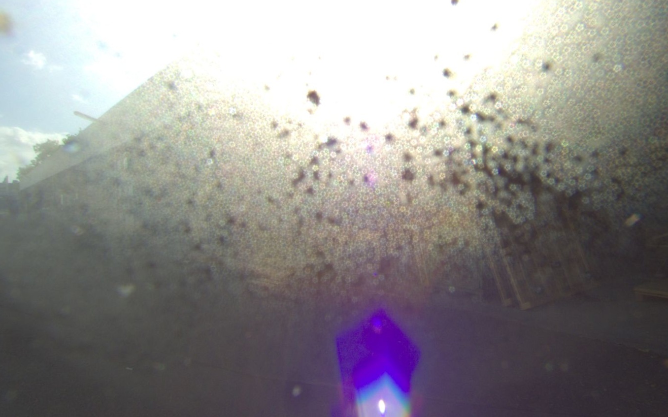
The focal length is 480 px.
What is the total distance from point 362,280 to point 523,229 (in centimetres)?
295

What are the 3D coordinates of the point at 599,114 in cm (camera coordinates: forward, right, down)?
(1723, 979, -333)

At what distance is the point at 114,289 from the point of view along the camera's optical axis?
27.1 ft

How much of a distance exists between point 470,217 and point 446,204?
78cm

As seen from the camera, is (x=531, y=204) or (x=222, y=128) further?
(x=222, y=128)

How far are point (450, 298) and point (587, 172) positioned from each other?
654 cm

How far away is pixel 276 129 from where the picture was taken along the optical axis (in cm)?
2520

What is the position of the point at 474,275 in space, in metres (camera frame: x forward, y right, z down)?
(6.30, 1.87, 0.86)

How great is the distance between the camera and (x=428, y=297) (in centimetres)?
659

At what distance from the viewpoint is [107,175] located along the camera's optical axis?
25.3 m

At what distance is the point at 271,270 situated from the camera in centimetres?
792

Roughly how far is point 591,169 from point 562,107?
639 centimetres

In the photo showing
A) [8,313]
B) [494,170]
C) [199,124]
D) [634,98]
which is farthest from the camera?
[199,124]

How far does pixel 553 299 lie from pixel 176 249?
11545mm

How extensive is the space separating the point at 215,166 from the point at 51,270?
34313 mm

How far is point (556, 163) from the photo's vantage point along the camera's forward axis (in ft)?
38.3

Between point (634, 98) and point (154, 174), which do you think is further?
point (154, 174)

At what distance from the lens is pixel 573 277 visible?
22.0 feet

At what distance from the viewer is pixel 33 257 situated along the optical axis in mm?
13631

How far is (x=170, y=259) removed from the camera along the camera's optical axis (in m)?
12.5

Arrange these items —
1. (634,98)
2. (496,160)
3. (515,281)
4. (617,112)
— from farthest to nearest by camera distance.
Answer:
(617,112), (634,98), (496,160), (515,281)

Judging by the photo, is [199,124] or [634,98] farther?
[199,124]

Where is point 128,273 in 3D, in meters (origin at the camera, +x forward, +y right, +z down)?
(10.02, -4.10, 1.27)
